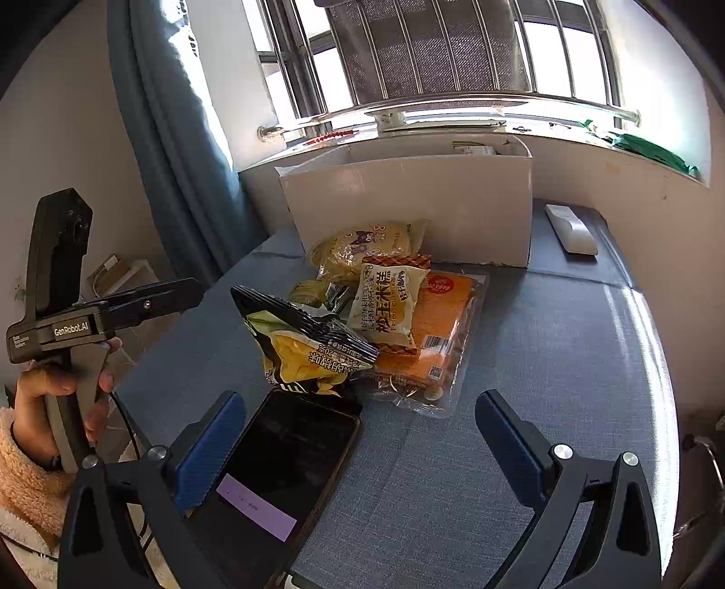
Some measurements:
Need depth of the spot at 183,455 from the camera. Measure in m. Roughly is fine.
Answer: ~0.06 m
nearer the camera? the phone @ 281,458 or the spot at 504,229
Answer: the phone @ 281,458
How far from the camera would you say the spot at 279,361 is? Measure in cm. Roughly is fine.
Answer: ~16 cm
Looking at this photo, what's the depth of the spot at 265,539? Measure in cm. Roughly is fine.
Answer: ~11 cm
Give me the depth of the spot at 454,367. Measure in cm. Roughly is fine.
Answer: ~19 cm
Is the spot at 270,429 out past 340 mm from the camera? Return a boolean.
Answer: false
